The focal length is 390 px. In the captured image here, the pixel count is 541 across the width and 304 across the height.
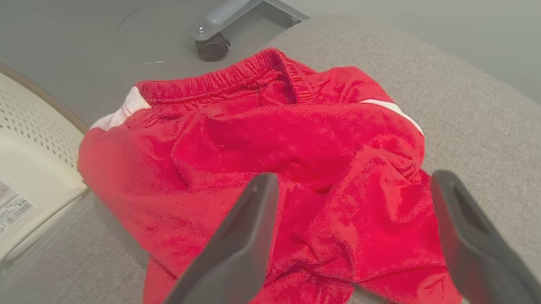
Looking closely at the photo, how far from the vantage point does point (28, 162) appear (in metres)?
0.67

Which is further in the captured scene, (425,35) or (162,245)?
(425,35)

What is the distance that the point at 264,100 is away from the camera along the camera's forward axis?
31.1 cm

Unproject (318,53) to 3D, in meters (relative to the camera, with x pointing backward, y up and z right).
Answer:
(-0.367, 0.094, 0.045)

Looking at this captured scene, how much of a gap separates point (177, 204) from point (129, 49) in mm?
771

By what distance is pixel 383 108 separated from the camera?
261mm

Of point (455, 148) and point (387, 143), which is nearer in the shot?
point (387, 143)

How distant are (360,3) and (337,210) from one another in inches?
25.72

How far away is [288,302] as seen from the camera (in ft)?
0.66

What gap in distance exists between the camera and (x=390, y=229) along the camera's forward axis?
0.21 meters

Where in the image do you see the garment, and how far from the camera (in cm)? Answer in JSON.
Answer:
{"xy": [331, 130], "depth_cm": 24.5}

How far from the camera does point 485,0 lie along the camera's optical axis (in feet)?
1.94

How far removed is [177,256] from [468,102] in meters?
0.29

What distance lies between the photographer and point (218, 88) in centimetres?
31.8

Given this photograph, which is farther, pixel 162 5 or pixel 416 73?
pixel 162 5

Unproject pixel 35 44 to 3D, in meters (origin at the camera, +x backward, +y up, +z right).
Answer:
(-0.880, 0.216, -0.462)

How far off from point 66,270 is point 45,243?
30 mm

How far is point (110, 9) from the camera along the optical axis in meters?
0.95
